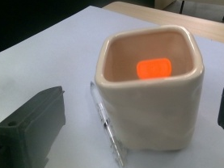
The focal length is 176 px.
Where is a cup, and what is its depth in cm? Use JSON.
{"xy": [149, 93], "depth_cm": 12.3}
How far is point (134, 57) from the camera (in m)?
0.192
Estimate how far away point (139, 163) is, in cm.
18.7
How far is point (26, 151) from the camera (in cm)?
6.1
